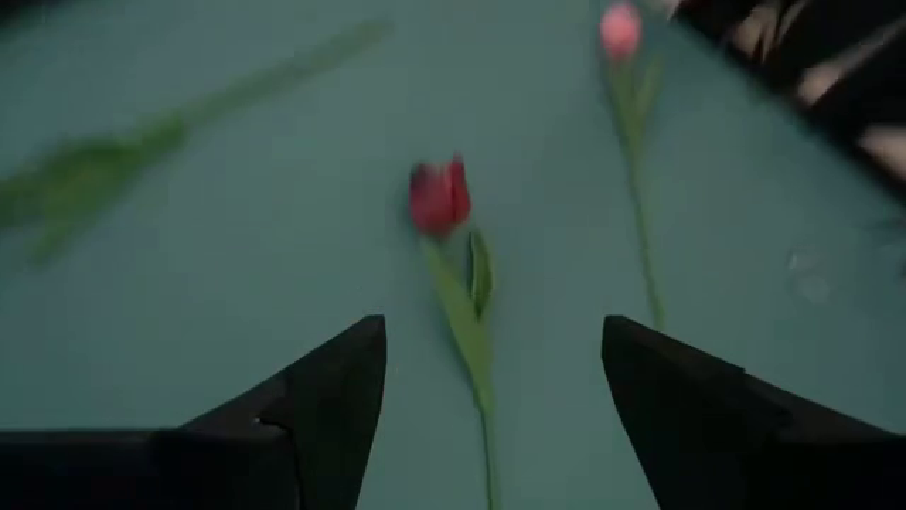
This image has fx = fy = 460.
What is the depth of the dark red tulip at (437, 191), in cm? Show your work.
Real size ≈ 4.3 cm
Opposite edges: (433, 166), (445, 234)
Apparent size = sqrt((445 - 433)^2 + (234 - 166)^2) = 69 px
Depth = focal length * real size / apparent size = 460 * 4.3 / 69 = 28.7 cm
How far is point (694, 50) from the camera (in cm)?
47.0
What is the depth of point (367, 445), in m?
0.09
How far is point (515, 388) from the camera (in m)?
0.29
